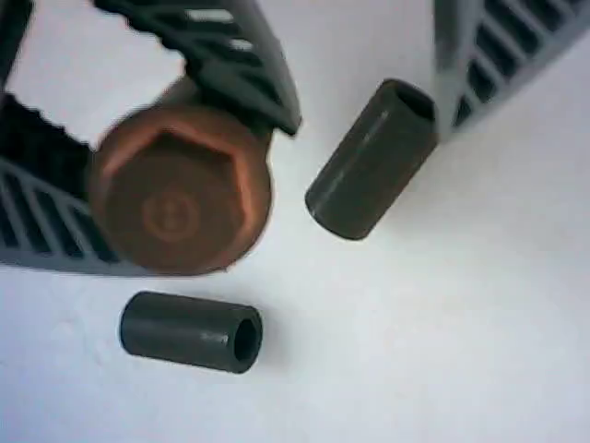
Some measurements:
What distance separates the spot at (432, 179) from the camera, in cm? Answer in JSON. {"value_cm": 25.7}
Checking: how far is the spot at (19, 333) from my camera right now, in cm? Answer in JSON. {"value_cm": 16.6}
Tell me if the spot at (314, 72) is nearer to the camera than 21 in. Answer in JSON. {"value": true}
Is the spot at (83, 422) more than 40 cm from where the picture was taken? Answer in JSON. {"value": false}
